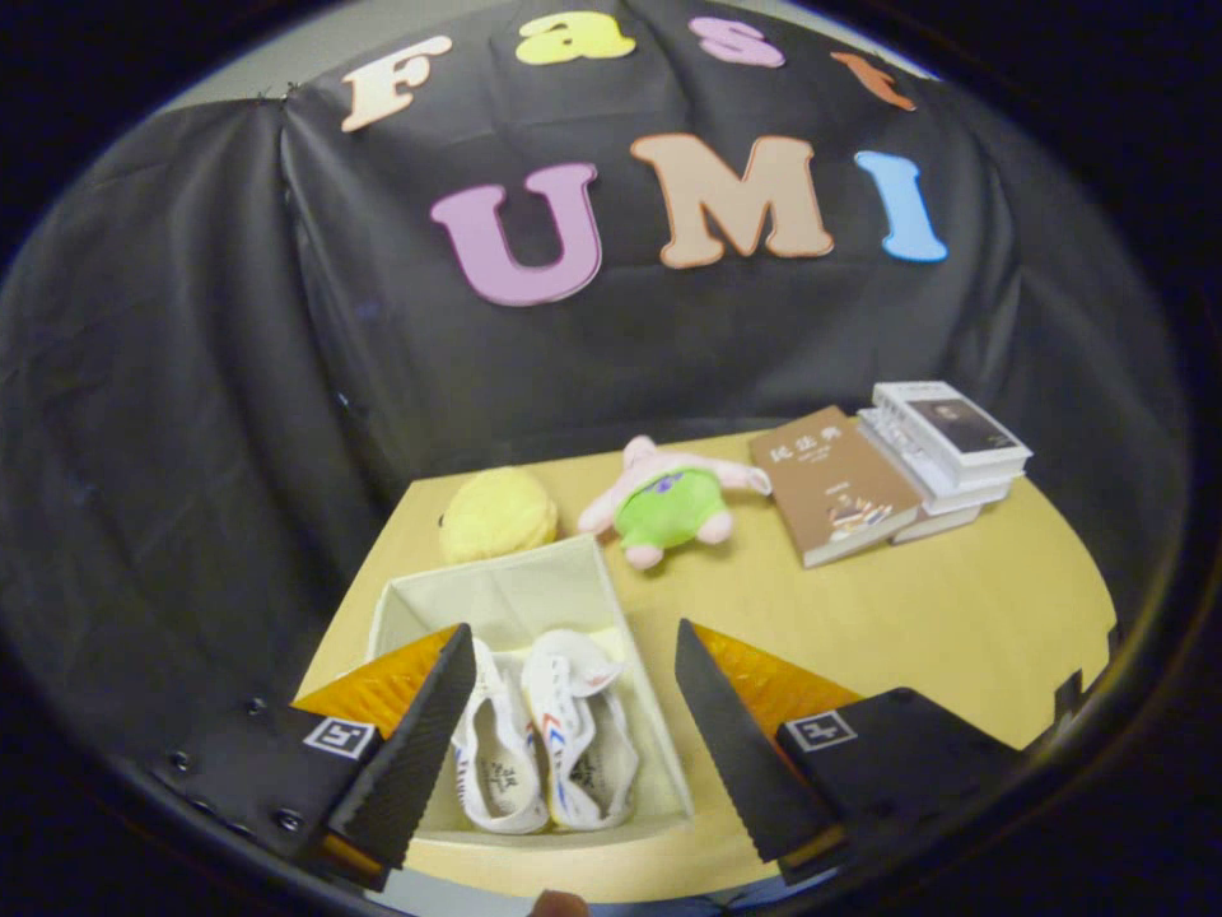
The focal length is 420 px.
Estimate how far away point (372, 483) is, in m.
0.926
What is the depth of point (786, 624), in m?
0.398
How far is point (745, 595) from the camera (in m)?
0.446
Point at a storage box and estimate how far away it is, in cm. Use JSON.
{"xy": [521, 589], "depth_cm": 36.1}
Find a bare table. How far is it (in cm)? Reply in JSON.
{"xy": [904, 611], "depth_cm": 35.3}
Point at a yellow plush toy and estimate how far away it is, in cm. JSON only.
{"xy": [497, 513], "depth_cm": 51.0}
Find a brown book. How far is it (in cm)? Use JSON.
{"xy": [834, 484], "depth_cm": 49.5}
